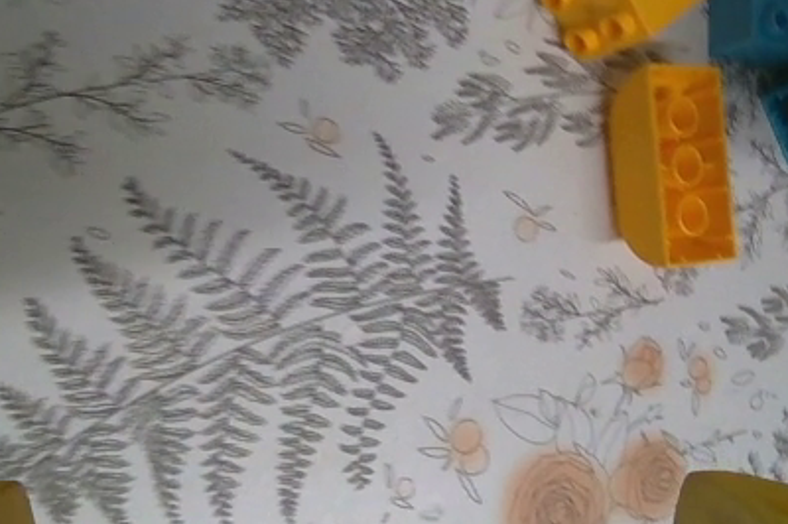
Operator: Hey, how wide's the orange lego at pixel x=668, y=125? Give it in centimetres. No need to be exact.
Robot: 4 centimetres
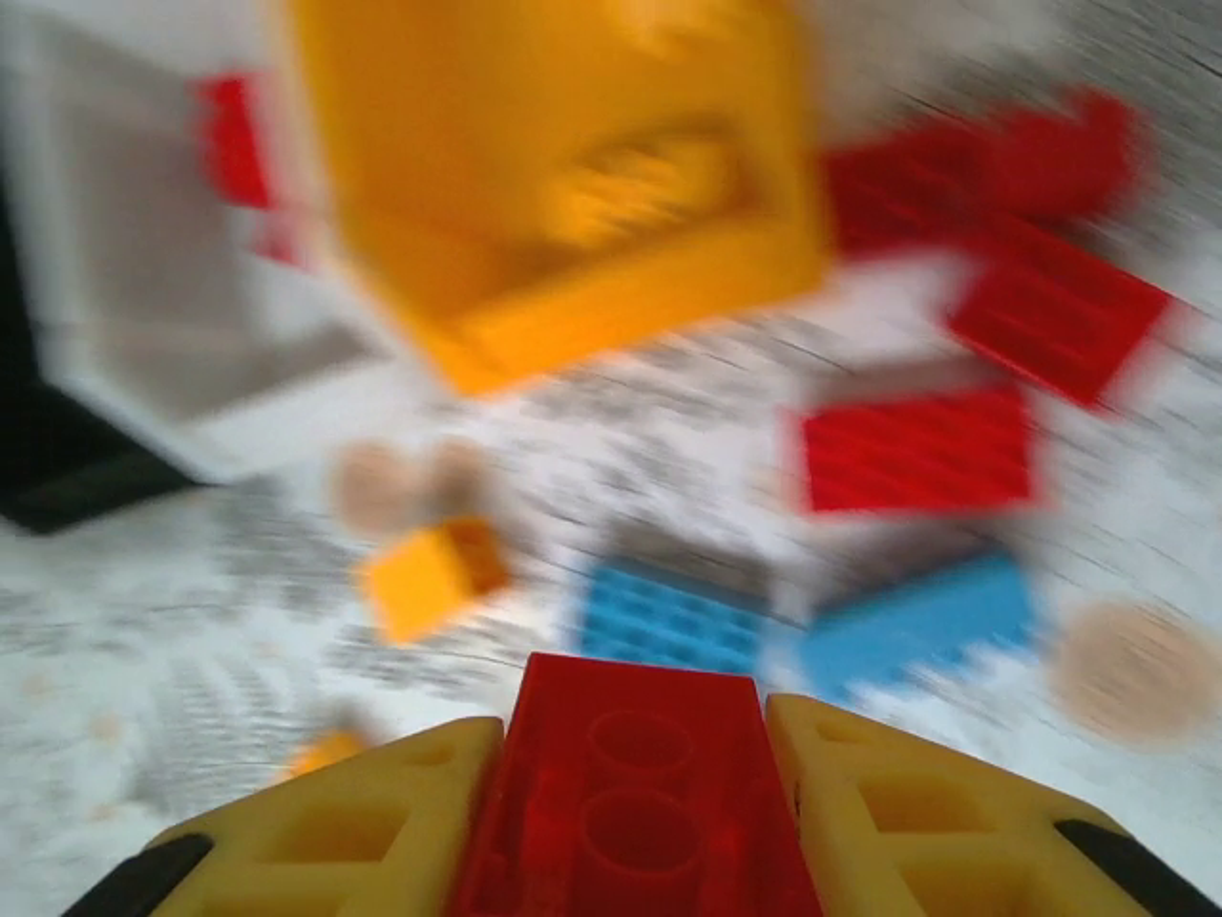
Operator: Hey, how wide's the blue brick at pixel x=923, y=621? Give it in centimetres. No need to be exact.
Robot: 2 centimetres
